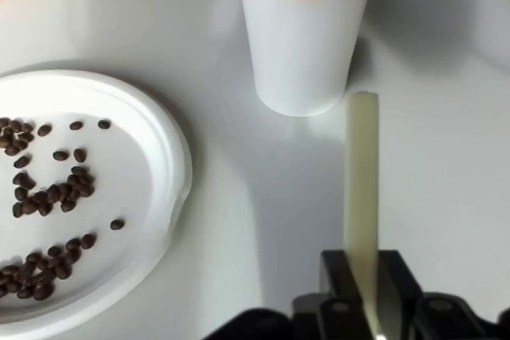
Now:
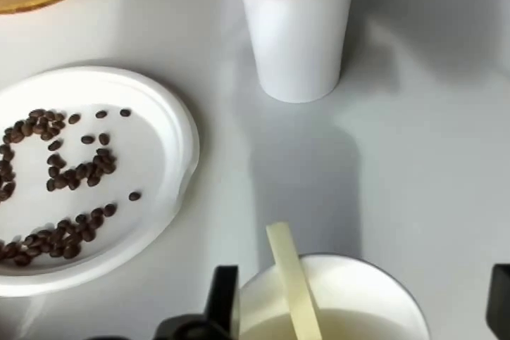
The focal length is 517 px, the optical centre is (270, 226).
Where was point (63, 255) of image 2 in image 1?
[33, 295]
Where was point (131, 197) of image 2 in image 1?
[113, 225]
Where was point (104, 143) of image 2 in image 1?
[80, 160]
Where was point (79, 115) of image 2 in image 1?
[50, 126]
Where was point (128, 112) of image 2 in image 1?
[107, 124]
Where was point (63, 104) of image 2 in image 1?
[30, 113]
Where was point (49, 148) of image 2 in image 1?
[15, 164]
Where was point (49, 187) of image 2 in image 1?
[16, 212]
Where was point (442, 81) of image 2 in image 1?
[459, 94]
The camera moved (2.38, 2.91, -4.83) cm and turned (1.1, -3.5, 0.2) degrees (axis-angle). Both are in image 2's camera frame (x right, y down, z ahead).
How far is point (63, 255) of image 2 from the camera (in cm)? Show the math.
Match in image 1: (33, 295)
Lens distortion: small
Without the rotation = (33, 295) rotated by (-1.1, 3.5, -0.2) degrees = (70, 304)
Shift in y = 304 - 255 = 49 px
Pixels from centre = 304 - 226 = 78 px
Depth = (focal length * move down - pixels from centre * move ahead) / shift = (517 * 2.91 - 78 * (-4.83)) / 49 = (1504.47 - (-376.74)) / 49 = 1881.21 / 49 = 38.4 cm
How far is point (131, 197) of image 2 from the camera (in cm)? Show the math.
Match in image 1: (113, 225)
Lens distortion: small
Without the rotation = (113, 225) rotated by (-1.1, 3.5, -0.2) degrees = (147, 235)
Shift in y = 235 - 197 = 38 px
Pixels from centre = 235 - 226 = 9 px
Depth = (focal length * move down - pixels from centre * move ahead) / shift = (517 * 2.91 - 9 * (-4.83)) / 38 = (1504.47 - (-43.47)) / 38 = 1547.94 / 38 = 40.7 cm
